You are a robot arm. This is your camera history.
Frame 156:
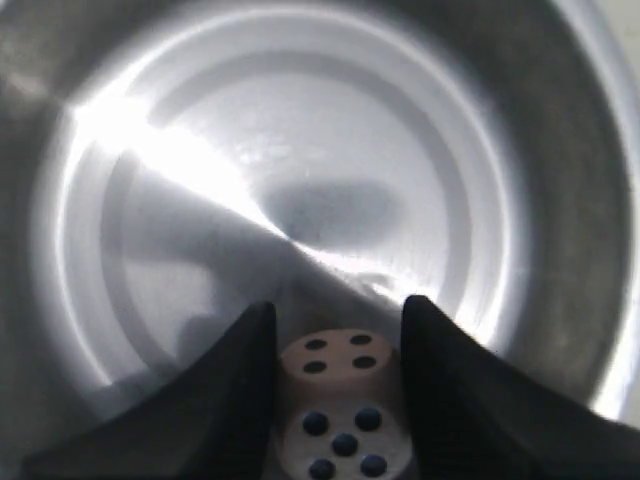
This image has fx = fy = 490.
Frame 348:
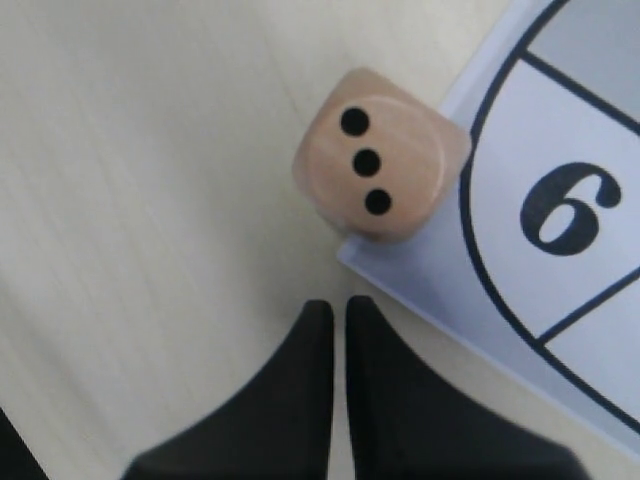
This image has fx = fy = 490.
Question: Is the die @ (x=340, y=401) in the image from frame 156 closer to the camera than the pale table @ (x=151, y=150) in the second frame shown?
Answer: Yes

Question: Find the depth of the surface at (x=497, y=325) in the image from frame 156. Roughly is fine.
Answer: ~15 centimetres

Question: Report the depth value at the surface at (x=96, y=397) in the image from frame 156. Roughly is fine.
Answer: ~15 centimetres

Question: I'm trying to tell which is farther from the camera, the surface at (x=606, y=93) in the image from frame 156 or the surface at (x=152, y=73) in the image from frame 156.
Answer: The surface at (x=152, y=73) in the image from frame 156

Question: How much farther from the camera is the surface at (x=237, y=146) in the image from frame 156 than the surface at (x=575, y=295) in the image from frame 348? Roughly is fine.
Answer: 3 centimetres

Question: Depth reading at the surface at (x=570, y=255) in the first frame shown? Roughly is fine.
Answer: ~13 centimetres

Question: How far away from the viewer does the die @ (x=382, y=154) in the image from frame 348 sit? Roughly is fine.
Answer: ~10 centimetres

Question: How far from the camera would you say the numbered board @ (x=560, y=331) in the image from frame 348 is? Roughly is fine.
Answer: ~13 centimetres

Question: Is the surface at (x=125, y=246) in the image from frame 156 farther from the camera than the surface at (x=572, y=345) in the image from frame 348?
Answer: Yes

